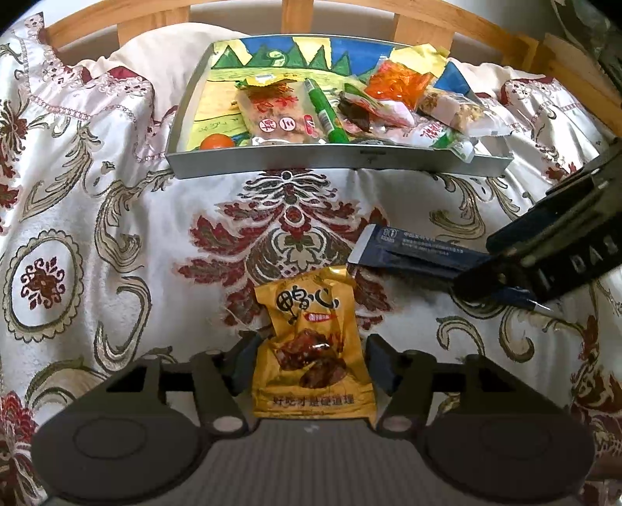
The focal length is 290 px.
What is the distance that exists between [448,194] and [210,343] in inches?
9.28

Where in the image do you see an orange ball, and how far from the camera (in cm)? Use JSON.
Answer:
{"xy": [218, 140], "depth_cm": 23.0}

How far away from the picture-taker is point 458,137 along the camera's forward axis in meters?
0.23

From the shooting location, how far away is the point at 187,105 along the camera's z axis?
25.6 centimetres

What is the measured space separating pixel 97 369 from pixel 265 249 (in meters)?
0.14

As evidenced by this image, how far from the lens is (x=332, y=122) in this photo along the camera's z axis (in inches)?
9.84

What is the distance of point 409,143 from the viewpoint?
0.798 ft

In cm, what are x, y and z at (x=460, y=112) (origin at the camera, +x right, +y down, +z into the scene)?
(14.6, -15.8, 22.9)

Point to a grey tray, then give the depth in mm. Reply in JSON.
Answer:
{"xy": [311, 159], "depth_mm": 240}

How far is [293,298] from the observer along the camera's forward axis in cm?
16.2

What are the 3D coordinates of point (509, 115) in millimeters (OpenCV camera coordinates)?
(278, -221, 295)

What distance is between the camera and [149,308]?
0.16 m

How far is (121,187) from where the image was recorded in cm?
19.2

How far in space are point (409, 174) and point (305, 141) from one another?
10.2 centimetres

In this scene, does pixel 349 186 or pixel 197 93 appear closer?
pixel 349 186

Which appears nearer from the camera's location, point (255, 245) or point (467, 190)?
point (255, 245)

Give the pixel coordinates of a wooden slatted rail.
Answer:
[295, 15]

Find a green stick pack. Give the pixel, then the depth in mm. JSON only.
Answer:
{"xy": [326, 113], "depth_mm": 256}

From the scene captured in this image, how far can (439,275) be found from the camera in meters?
0.18

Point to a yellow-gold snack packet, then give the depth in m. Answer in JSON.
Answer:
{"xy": [313, 350], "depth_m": 0.144}

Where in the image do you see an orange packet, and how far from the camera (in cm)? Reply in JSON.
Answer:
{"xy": [396, 83], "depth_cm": 25.9}

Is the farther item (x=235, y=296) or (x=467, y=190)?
(x=467, y=190)

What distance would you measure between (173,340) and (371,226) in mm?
157
